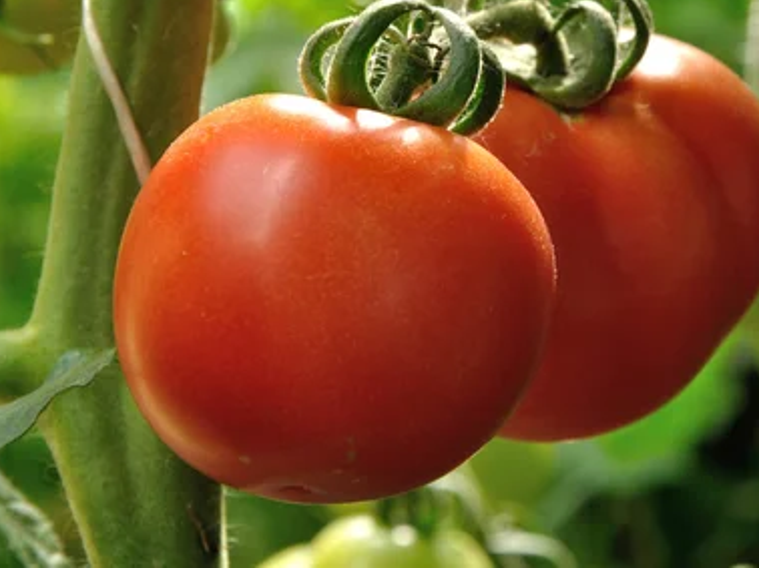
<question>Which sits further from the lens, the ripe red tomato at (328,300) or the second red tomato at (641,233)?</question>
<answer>The second red tomato.</answer>
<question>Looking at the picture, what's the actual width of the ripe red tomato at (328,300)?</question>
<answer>Probably around 7.0 centimeters.</answer>
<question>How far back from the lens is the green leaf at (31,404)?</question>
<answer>Its depth is about 40.9 centimeters.</answer>
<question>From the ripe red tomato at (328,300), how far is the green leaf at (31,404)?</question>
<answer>It comes to 5.7 centimeters.</answer>
